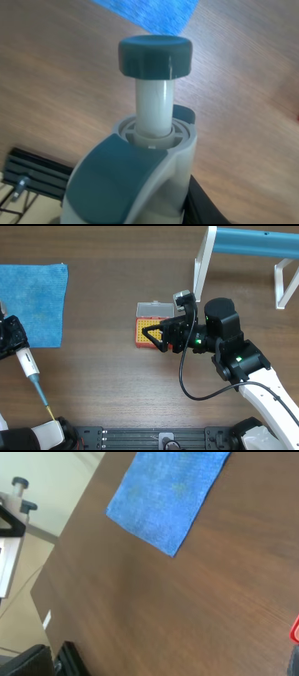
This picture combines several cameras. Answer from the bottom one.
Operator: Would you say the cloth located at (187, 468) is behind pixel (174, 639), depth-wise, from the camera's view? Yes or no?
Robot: Yes.
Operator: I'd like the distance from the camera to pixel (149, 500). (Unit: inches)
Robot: 22.8 inches.
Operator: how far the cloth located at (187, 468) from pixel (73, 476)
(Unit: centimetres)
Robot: 121.6 centimetres.
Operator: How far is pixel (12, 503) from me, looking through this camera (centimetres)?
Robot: 36.3 centimetres.
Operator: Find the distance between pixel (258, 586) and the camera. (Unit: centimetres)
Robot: 34.2 centimetres.
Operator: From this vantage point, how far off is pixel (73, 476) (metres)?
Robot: 1.608 metres.
